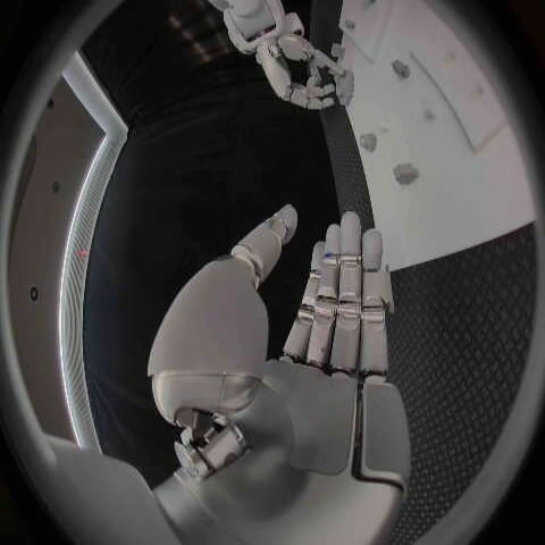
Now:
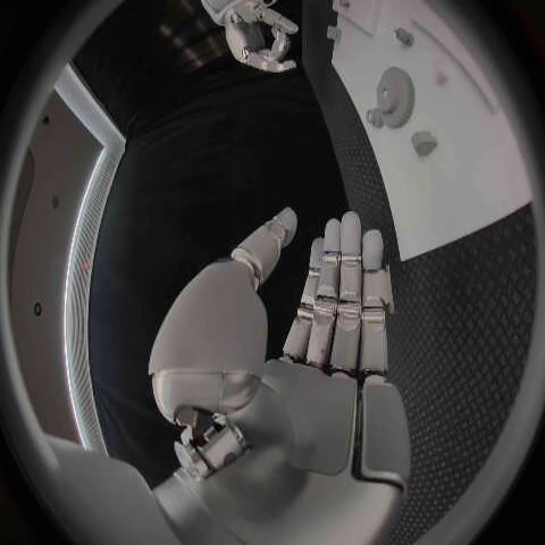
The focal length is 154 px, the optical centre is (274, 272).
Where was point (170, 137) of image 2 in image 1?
[173, 131]
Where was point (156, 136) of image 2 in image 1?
[158, 129]
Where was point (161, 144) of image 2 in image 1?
[164, 137]
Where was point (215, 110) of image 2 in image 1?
[218, 108]
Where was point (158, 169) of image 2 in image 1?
[159, 162]
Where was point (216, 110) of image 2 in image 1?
[219, 108]
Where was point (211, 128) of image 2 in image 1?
[214, 126]
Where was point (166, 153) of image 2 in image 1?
[168, 147]
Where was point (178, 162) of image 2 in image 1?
[180, 157]
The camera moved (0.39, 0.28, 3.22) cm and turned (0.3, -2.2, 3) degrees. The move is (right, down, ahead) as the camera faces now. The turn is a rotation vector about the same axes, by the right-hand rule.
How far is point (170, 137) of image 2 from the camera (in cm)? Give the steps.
In image 1: (173, 131)
Lens distortion: too large to triangulate
Estimated depth ≈ 89.7 cm
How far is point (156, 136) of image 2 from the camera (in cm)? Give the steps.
In image 1: (158, 129)
Lens distortion: too large to triangulate
Estimated depth ≈ 92.4 cm
